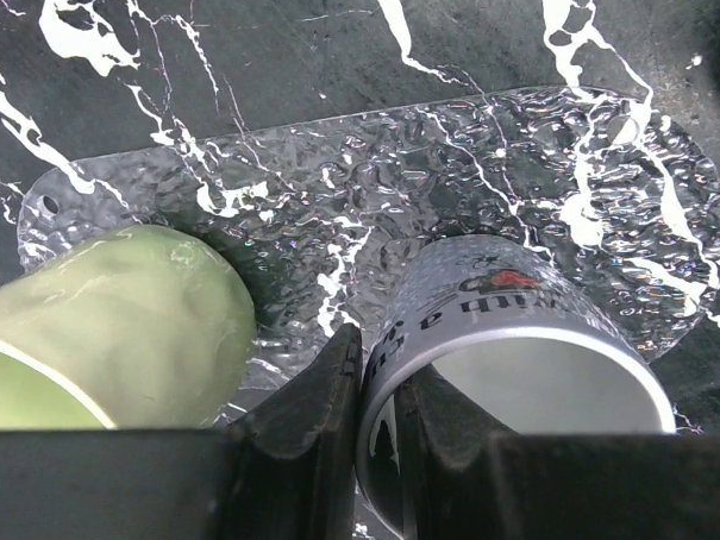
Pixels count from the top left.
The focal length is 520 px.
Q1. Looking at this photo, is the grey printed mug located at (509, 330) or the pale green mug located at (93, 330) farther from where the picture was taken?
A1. The pale green mug

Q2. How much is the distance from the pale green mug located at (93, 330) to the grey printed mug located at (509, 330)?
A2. 0.120 m

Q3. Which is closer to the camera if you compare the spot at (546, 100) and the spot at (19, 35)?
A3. The spot at (546, 100)

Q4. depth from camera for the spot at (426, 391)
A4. 0.093 m

